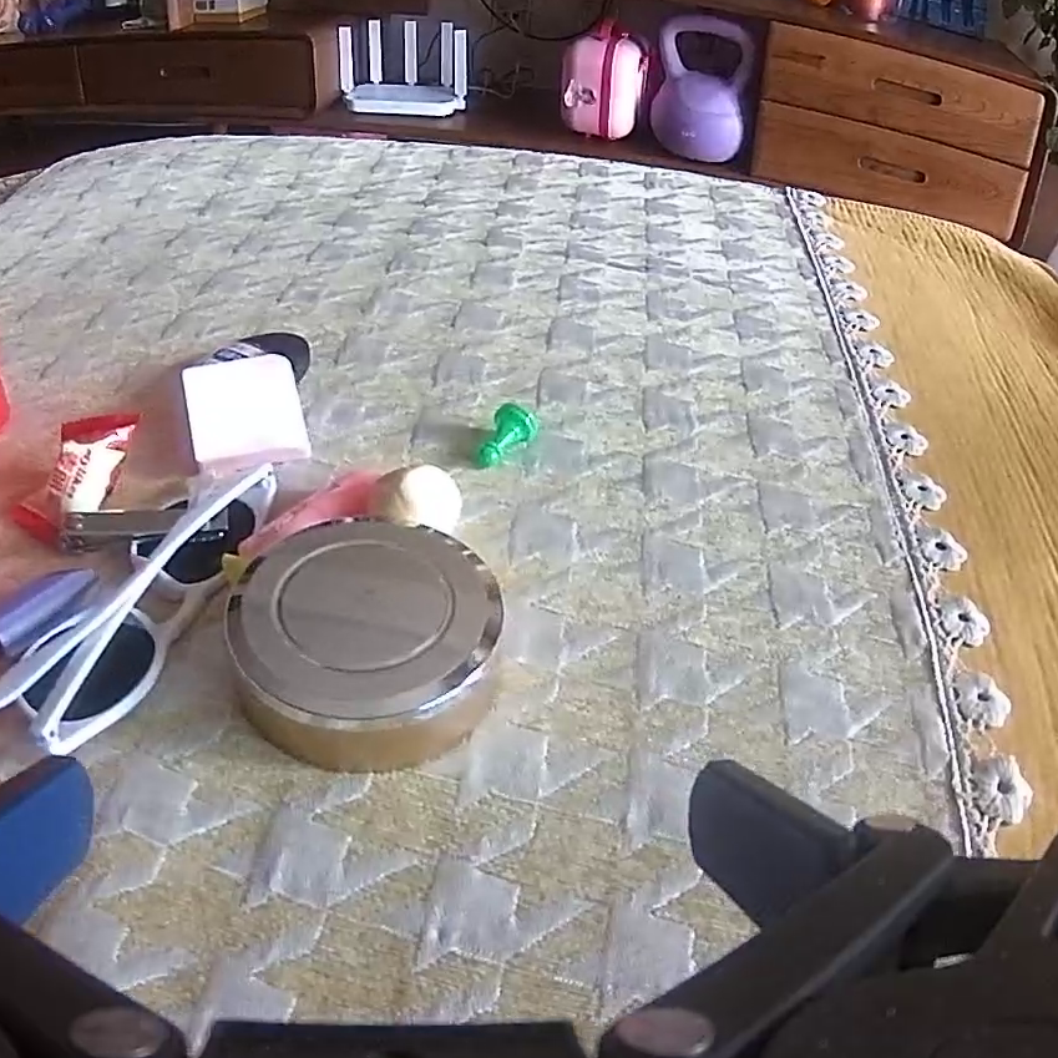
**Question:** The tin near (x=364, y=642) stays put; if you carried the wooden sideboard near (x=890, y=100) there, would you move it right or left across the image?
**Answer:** Left.

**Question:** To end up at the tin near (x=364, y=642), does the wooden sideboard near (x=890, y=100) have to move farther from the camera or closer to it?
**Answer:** Closer.

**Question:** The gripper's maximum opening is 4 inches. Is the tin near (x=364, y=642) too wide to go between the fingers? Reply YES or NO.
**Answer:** NO.

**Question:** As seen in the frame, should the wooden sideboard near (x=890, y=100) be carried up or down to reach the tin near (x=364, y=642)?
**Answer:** Down.

